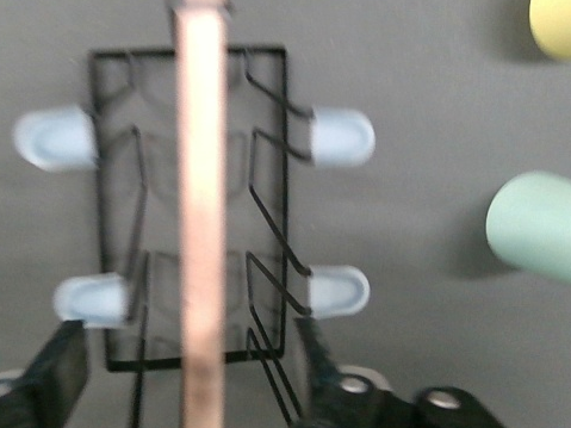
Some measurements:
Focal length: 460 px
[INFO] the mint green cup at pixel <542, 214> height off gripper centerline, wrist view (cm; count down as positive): -3.0
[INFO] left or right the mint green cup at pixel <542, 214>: right
